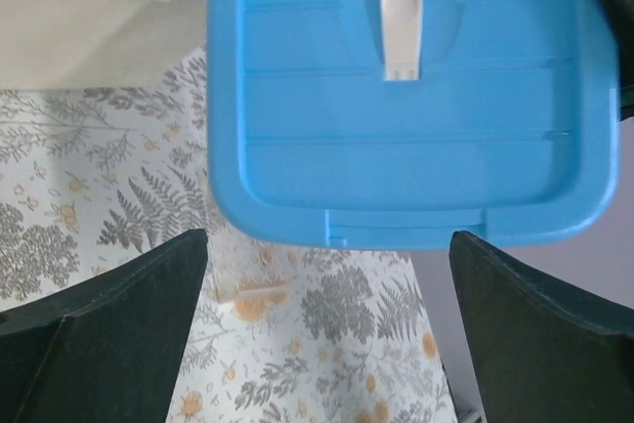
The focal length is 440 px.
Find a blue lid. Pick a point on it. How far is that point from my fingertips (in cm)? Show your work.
Where the fingertips would meet: at (329, 240), depth ~ 14.9 cm
Blue lid: at (362, 162), depth ~ 24.9 cm
Forward = object depth - fingertip depth = 24.9 - 14.9 = 10.0 cm
Right of the fingertips ~ 1.7 cm
Down from the fingertips ~ -3.1 cm
Distance = sqrt(forward**2 + right**2 + down**2) = sqrt(10.0**2 + 1.7**2 + (-3.1)**2) = 10.6 cm
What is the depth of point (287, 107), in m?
0.25
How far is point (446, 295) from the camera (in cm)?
78.5
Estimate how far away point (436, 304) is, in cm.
79.0
